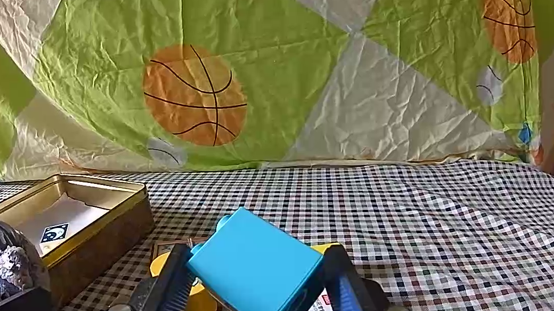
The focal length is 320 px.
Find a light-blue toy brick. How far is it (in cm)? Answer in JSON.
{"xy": [257, 269], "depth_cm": 10.1}
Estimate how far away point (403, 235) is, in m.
0.302
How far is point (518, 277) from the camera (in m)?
0.202
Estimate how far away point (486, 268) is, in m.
0.227
